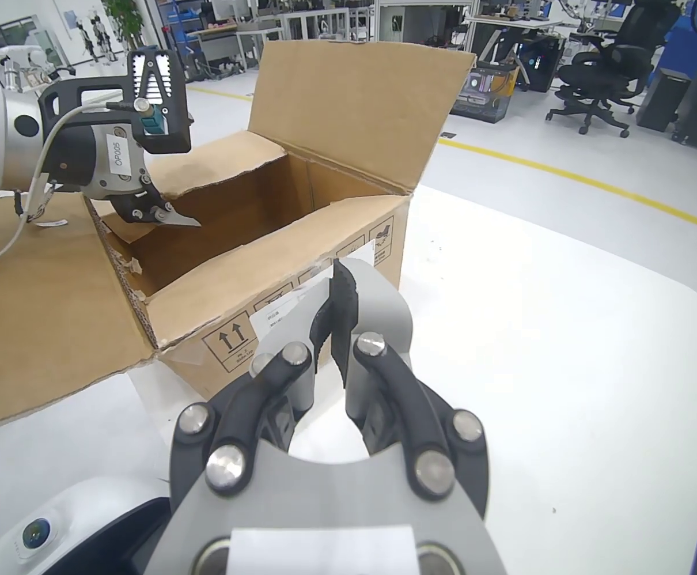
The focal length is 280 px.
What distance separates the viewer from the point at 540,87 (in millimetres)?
2893

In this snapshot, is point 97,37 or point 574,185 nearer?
point 574,185

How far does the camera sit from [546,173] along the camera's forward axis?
1.759 m

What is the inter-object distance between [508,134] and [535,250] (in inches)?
91.31

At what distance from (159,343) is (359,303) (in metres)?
0.141

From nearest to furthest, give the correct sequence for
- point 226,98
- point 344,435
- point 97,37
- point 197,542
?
1. point 197,542
2. point 344,435
3. point 226,98
4. point 97,37

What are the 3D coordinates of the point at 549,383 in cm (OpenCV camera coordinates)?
(21.5, 10.3, 29.6)

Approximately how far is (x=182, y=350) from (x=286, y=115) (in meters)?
0.297

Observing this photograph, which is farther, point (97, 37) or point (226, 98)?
point (97, 37)

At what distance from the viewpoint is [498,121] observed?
7.749ft

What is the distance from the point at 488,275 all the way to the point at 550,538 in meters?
0.291

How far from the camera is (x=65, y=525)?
402 mm

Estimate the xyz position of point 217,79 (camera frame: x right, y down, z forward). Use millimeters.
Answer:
(-2052, -3242, 4016)

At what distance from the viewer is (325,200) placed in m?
0.335

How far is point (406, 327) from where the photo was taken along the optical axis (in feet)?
0.295

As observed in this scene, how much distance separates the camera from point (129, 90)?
0.571 feet

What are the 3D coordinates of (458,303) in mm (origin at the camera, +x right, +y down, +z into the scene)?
(143, 22, 371)

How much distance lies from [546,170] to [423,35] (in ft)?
7.290

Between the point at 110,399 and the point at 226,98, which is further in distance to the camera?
the point at 226,98

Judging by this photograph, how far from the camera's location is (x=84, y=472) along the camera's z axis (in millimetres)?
763

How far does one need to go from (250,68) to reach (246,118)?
2.579m

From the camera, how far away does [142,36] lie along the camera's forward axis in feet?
13.844

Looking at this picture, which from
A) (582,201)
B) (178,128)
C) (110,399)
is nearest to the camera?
(178,128)
